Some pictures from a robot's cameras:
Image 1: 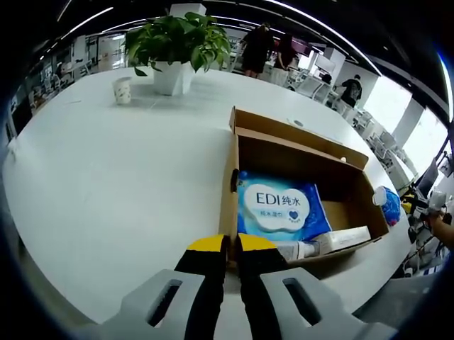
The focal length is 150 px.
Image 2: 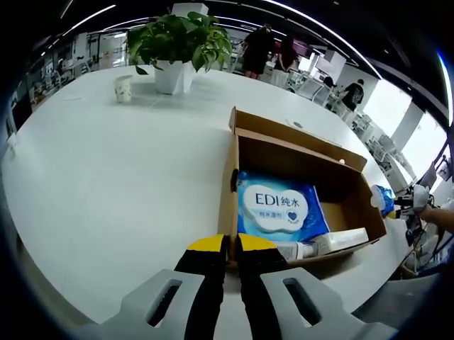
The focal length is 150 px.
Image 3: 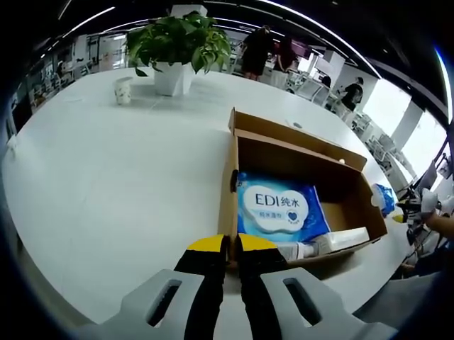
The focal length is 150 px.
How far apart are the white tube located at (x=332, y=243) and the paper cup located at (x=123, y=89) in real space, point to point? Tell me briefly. Roughly 608 mm in a straight line.
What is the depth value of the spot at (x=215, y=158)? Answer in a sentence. The spot at (x=215, y=158) sits about 290 mm away.
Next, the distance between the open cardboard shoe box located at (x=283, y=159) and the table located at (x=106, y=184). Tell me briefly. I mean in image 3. Straight line: 300 mm.
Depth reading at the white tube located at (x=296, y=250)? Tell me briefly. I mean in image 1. Somewhere near 145 mm.
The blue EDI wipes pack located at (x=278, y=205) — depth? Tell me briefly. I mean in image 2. 207 mm or so.
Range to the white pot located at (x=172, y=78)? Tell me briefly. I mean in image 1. Roughly 397 mm from the viewpoint.
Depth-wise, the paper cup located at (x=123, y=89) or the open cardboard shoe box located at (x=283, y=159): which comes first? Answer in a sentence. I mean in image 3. The open cardboard shoe box sits closer.
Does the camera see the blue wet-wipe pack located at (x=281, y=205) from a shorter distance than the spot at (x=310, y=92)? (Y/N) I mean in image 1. Y
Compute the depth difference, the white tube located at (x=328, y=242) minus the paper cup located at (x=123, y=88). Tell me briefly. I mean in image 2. Approximately -178 mm.
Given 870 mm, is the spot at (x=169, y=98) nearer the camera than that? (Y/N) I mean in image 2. Y
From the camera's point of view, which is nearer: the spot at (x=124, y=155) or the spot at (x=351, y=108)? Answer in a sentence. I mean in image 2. The spot at (x=124, y=155) is closest.
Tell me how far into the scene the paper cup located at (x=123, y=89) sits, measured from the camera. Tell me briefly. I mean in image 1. 327 mm, roughly.
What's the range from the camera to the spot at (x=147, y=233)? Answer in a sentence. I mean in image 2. Its depth is about 163 mm.
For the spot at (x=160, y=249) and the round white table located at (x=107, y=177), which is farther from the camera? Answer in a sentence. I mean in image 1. My answer is the round white table located at (x=107, y=177).
